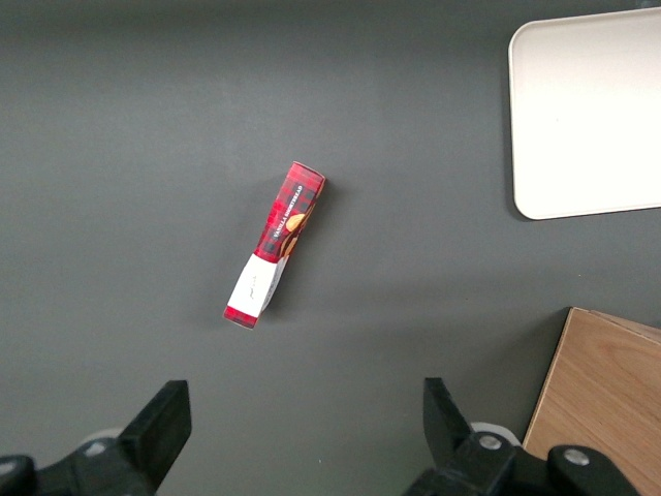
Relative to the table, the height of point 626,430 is 16.0 centimetres.
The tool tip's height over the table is 42.3 centimetres.
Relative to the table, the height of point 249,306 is 10.2 centimetres.
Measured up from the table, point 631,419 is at 16.1 centimetres.
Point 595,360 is 8.4 centimetres above the table.
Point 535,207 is 0.0 centimetres above the table.
